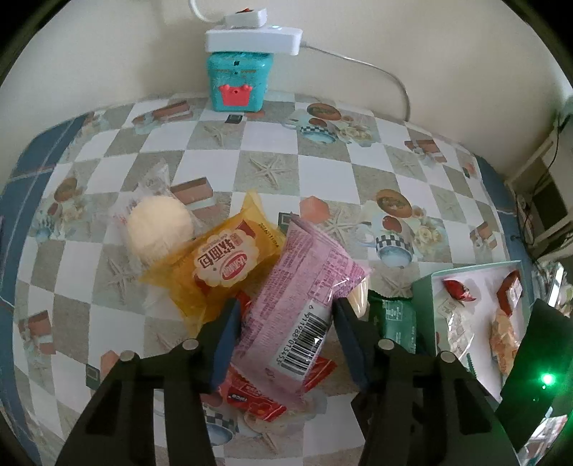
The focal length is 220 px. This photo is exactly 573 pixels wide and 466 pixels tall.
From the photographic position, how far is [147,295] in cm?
15.6

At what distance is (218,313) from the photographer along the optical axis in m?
0.128

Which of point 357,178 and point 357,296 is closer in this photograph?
point 357,296

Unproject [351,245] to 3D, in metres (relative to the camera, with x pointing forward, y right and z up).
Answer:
(0.203, 0.063, 0.001)

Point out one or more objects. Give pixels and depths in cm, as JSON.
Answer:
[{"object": "yellow pack", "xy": [215, 265], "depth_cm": 13.0}, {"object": "red wrapper", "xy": [258, 398], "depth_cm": 11.5}]

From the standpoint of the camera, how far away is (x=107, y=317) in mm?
140

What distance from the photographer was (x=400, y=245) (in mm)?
213

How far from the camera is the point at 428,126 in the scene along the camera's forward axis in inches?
13.02

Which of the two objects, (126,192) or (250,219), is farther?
(126,192)

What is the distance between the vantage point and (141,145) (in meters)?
0.215

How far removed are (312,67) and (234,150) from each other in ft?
0.627

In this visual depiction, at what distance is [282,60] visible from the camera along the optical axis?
0.785 feet

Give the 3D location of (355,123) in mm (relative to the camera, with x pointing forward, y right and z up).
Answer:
(285, 106, 187)

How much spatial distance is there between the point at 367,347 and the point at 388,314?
0.319 feet

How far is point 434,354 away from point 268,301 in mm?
159

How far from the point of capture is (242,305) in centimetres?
12.7

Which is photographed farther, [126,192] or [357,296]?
[126,192]

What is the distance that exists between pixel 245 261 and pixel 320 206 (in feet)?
0.363
